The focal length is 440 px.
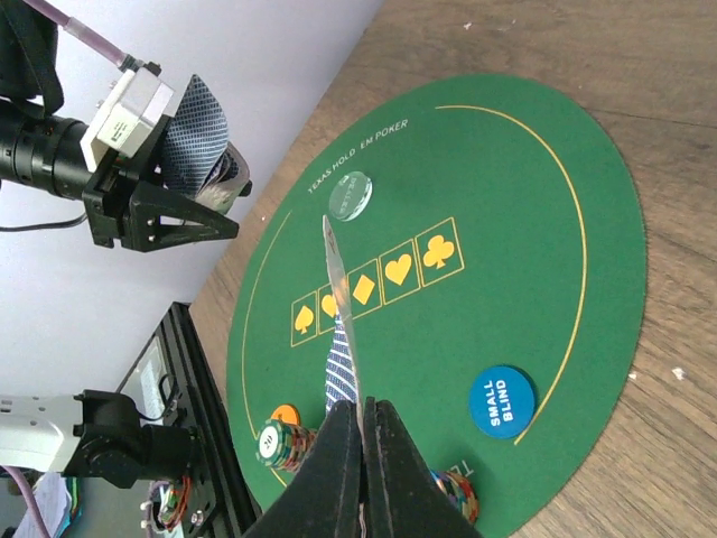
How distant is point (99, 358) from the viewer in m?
0.777

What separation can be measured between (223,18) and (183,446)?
57.6 cm

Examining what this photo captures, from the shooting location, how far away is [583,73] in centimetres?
36.0

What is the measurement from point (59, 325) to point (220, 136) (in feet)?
1.996

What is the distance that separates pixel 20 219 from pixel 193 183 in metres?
0.462

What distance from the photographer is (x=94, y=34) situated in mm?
268

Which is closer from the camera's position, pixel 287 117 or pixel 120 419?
pixel 120 419

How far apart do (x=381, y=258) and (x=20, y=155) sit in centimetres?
30.4

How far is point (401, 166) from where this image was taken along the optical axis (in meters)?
0.475

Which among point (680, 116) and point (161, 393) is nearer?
point (680, 116)

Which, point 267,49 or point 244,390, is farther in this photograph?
point 267,49

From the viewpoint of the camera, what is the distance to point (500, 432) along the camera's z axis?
11.68 inches

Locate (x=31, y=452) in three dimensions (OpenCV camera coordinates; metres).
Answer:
(-0.313, 0.177, 0.418)

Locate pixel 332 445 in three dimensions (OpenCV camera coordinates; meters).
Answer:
(-0.004, 0.029, 0.072)

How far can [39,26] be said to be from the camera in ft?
0.933

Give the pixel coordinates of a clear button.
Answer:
(351, 200)

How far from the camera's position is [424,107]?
0.484 meters

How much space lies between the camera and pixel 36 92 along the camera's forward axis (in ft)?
0.990
